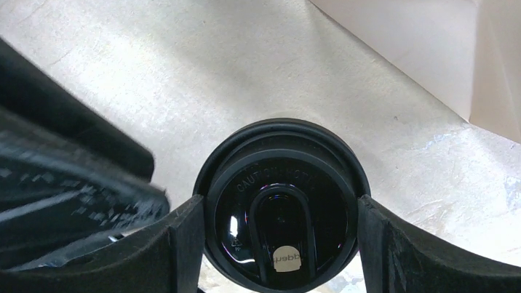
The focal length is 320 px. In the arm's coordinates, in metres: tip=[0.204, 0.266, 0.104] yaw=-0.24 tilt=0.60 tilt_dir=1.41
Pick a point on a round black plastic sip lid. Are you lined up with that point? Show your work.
Round black plastic sip lid: pixel (284, 208)
Where the gripper would land if it went straight down: (281, 201)
Offset right in the picture ≈ 0.002 m
Offset up in the picture ≈ 0.000 m
Picture right, in the arm's axes = (cos(yaw), sin(yaw)) = (cos(-0.24), sin(-0.24)) = (0.971, -0.238)
Picture up, in the arm's axes = (-sin(yaw), cos(yaw)) = (0.238, 0.971)
Move = offset right · picture right + offset up · picture up = 0.002 · (0.971, -0.238) + 0.000 · (0.238, 0.971) = (0.002, 0.000) m
Target = tip + move = (0.204, 0.266) + (0.002, 0.000) = (0.206, 0.266) m
Distance to move = √(0.002² + 0.000²) = 0.002 m
Lined up (within 0.02 m)? 0.002 < 0.02, so yes
